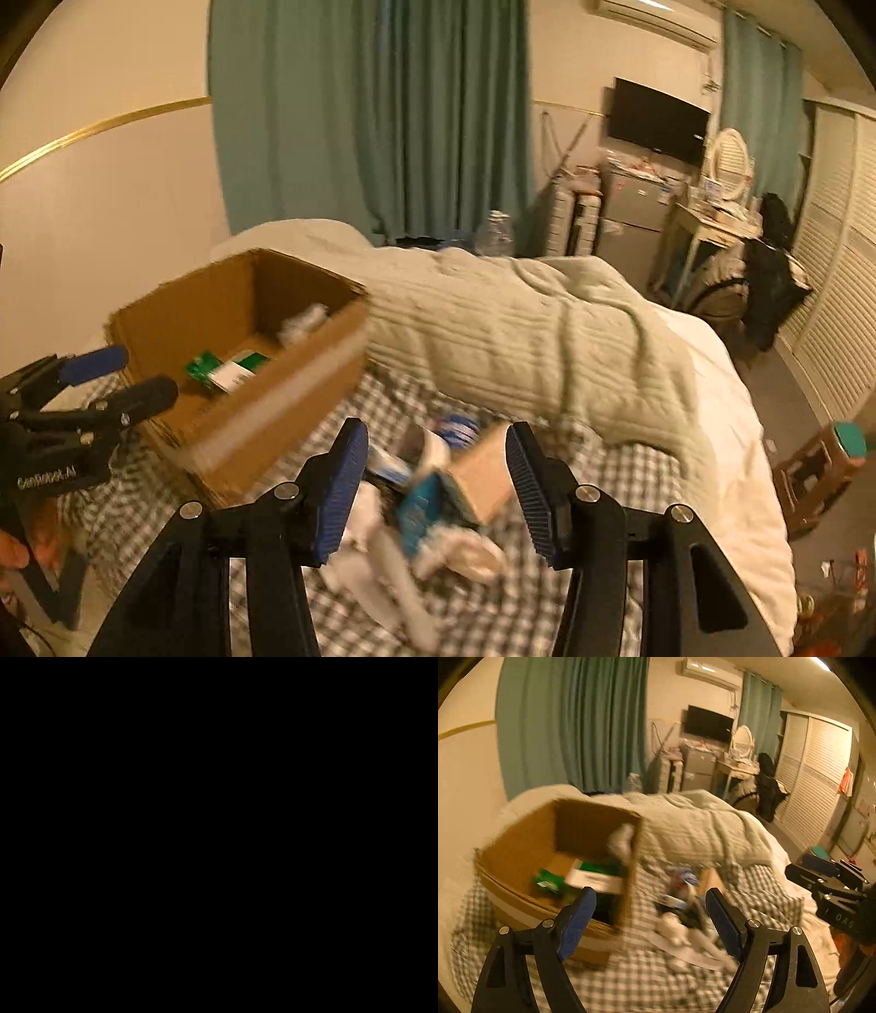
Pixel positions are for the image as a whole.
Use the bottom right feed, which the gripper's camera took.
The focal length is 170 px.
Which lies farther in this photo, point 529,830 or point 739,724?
point 739,724

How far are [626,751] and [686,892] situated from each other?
7.421ft

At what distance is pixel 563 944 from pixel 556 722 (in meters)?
1.873

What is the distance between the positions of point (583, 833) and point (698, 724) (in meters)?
2.360

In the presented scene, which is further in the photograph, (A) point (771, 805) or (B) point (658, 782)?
(B) point (658, 782)

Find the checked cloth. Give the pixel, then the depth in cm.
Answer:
(629, 985), 19.3 cm

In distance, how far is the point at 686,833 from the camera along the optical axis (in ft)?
1.585

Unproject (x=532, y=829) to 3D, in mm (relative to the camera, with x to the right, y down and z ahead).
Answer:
(-253, -33, 299)

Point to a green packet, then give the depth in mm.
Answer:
(548, 880), 290 mm

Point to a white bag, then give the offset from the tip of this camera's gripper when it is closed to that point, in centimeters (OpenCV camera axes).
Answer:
(621,841), offset (-5.0, -4.1, 16.4)

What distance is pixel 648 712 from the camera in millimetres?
1758

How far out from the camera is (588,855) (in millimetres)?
432

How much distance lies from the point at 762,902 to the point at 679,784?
193.7cm

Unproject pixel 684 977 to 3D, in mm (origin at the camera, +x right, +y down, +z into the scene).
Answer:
(64, 247, 236)

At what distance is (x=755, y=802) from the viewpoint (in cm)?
158.4

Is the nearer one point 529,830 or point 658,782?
point 529,830

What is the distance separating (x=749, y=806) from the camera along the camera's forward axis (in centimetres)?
166.7

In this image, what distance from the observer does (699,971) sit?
247mm

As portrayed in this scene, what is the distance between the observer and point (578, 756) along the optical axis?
78.50 inches

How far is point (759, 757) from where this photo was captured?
7.030 ft

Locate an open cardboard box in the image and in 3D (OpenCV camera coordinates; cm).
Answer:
(528, 843), at (-25.8, -0.2, 29.0)
